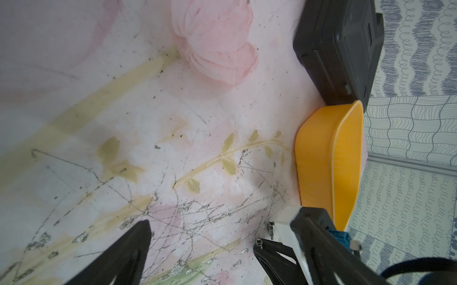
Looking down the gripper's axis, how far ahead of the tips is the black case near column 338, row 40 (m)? approx. 0.173 metres
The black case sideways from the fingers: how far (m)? right: 0.144 metres
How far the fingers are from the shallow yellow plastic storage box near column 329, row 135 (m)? approx. 0.213 metres
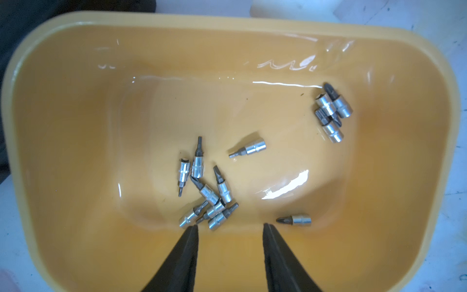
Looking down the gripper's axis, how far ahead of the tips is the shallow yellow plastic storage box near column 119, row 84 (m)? approx. 0.076 metres
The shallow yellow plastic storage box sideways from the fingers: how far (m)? left: 0.090 metres
